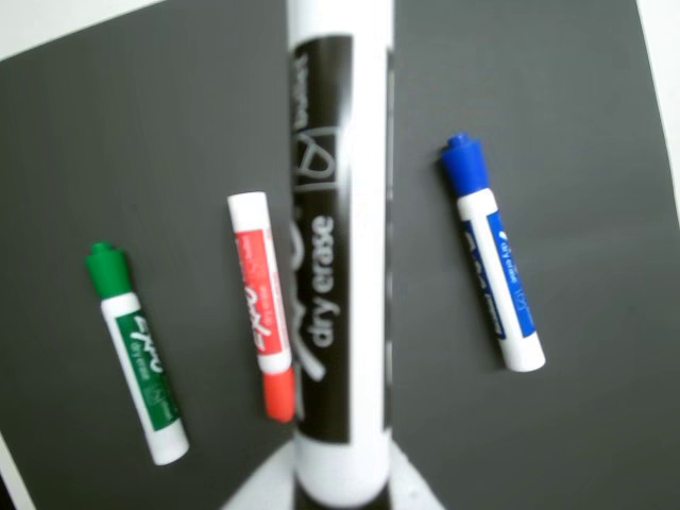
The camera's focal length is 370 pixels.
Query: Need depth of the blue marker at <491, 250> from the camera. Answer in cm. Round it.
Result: 18 centimeters
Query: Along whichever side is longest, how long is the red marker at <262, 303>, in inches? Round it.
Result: 5 inches
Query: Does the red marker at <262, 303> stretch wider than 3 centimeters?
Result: no
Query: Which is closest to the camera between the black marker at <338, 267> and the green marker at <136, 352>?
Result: the black marker
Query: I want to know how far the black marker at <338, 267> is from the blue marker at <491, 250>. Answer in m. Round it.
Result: 0.14 meters
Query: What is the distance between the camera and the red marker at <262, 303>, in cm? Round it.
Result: 19 centimeters
